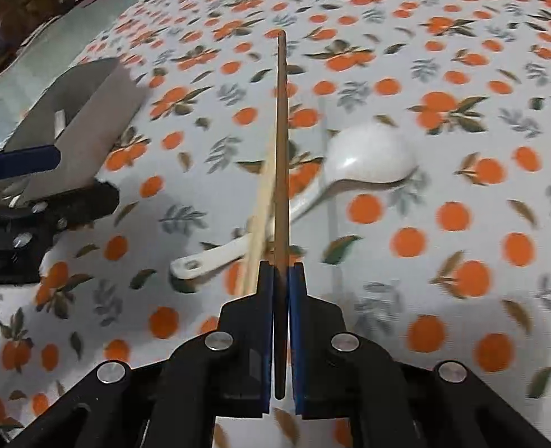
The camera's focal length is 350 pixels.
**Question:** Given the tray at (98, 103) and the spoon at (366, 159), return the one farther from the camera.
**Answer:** The tray.

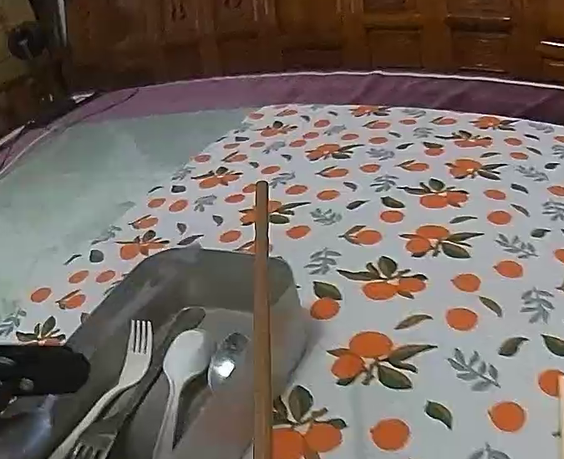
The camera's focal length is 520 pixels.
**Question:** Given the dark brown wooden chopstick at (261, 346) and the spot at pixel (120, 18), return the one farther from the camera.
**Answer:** The spot at pixel (120, 18).

